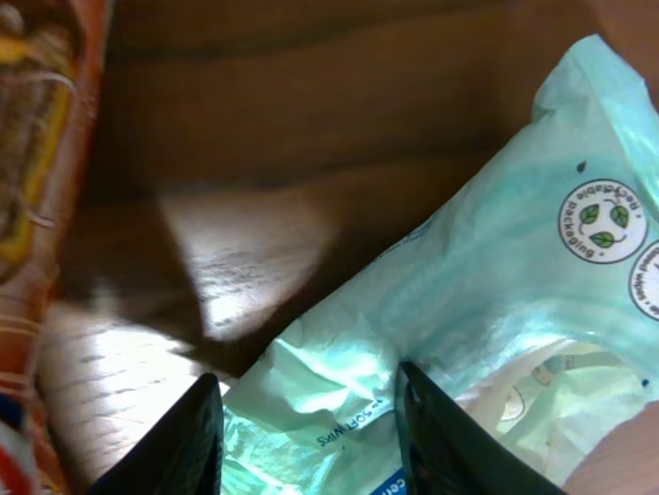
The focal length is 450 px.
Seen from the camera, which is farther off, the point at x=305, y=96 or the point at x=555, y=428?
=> The point at x=555, y=428.
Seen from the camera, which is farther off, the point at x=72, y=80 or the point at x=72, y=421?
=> The point at x=72, y=421.
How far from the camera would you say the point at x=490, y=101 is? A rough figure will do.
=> I'd say 0.10 meters.
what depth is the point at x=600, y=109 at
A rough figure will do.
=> That's 0.09 meters.
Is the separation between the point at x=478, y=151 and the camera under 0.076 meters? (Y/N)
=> N
